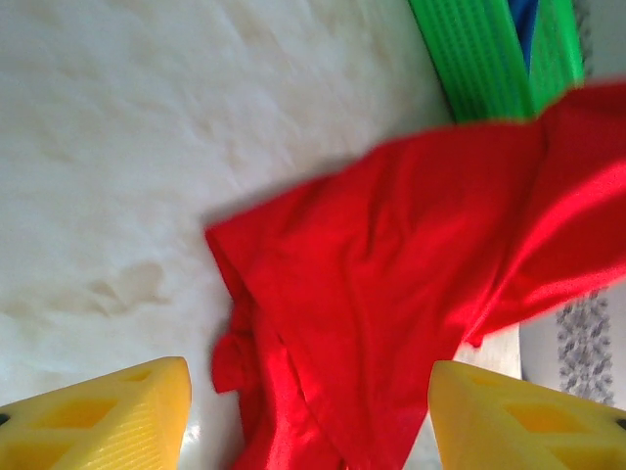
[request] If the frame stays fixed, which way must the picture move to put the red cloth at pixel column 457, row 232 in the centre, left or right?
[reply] Left
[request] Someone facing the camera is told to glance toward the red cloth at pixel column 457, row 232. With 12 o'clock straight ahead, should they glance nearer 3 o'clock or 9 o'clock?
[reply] 9 o'clock
